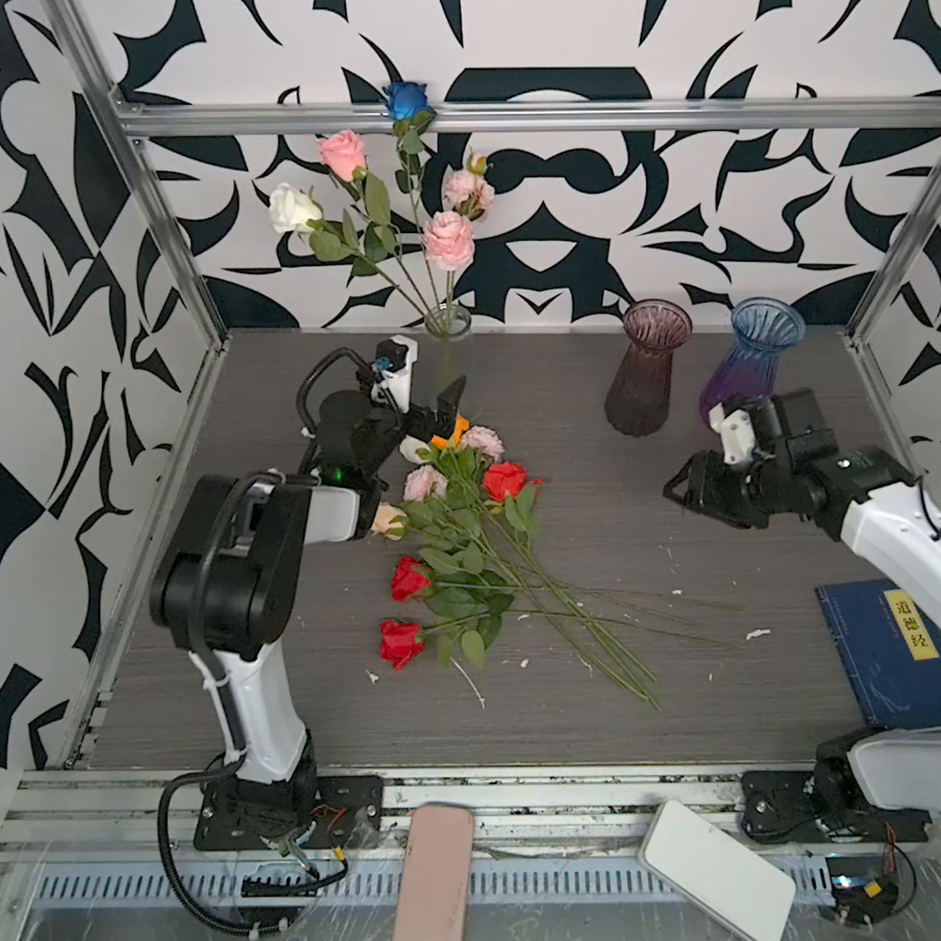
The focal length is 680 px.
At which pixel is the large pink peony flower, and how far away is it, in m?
(448, 237), 0.881 m
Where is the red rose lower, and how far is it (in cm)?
(400, 642), 83.8 cm
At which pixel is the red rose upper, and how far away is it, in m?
(504, 481), 0.978 m
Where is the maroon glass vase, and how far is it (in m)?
(643, 378), 1.013 m
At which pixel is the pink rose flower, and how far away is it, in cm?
(346, 152), 84.2 cm
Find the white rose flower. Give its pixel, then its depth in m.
(292, 209), 0.766 m
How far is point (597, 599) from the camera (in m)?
0.916
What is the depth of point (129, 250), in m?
1.047
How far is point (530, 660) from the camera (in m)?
0.866
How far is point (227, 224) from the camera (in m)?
1.116
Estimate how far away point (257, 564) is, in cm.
52.6
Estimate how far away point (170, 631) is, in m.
0.520
